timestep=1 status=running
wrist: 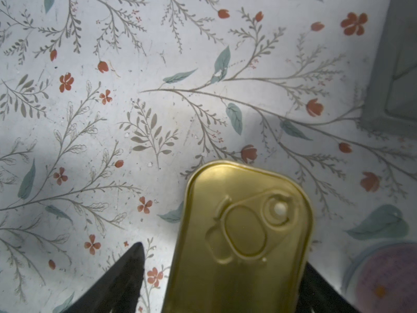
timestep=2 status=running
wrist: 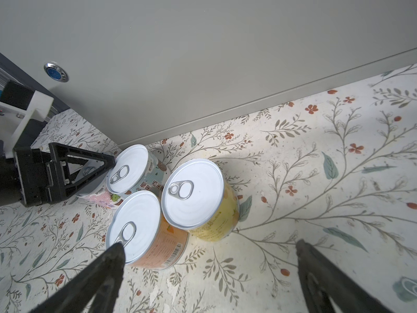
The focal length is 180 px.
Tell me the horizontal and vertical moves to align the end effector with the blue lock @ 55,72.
left: 21.7 cm, up: 7.0 cm

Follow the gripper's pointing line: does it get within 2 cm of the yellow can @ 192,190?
no

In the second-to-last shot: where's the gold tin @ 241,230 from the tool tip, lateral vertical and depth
right: 1.4 cm, up: 2.6 cm, back: 0.9 cm

